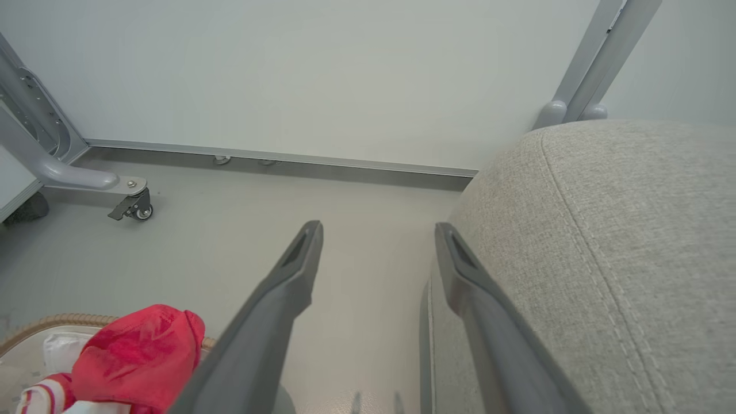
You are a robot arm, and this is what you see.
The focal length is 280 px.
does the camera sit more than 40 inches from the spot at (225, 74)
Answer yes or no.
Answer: no
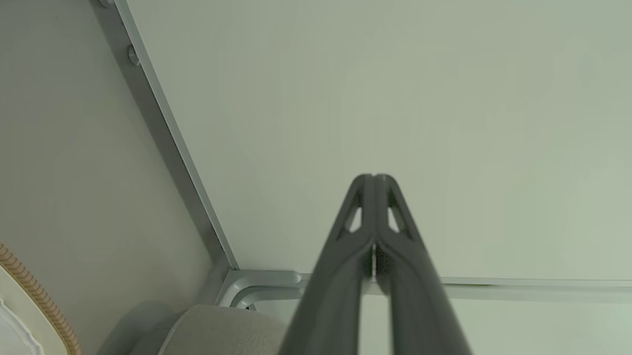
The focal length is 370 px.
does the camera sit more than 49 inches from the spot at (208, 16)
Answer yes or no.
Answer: no
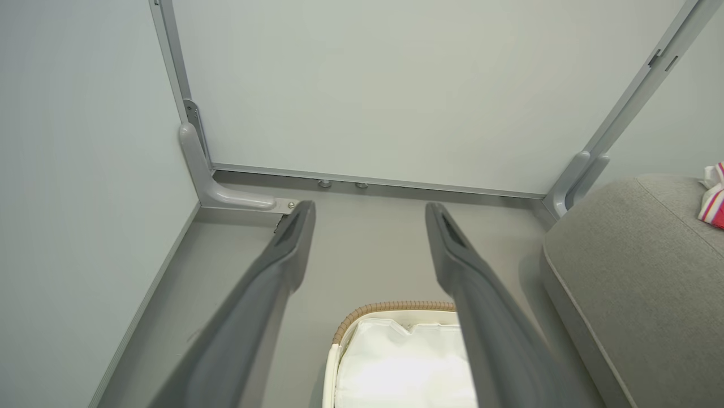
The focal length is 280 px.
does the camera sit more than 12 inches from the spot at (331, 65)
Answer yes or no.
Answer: yes
